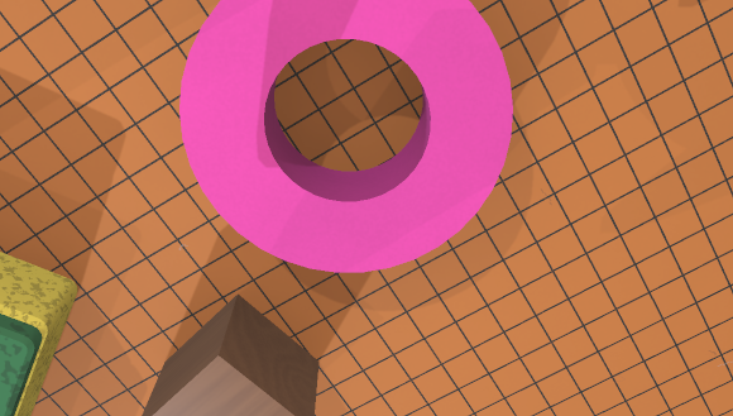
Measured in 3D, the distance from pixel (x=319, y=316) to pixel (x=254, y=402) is three centimetres.
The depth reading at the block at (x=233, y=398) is sixteen centimetres.
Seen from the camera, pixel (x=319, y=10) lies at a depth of fourteen centimetres.
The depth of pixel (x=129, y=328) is eighteen centimetres.
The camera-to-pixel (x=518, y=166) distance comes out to seventeen centimetres.
